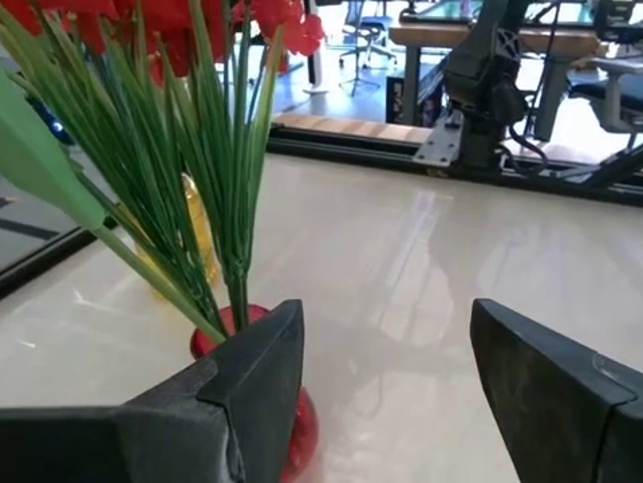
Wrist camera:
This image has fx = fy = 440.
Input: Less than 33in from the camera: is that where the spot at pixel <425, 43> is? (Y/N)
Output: N
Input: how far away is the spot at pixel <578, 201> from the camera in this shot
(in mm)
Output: Maybe 513mm.
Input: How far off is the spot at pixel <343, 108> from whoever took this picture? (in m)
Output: Its depth is about 3.409m.
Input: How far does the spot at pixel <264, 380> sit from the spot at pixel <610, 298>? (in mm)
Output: Looks like 401mm.
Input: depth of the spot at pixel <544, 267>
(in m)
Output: Roughly 0.412m.
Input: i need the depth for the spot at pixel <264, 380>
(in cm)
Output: It's about 7.4cm away.
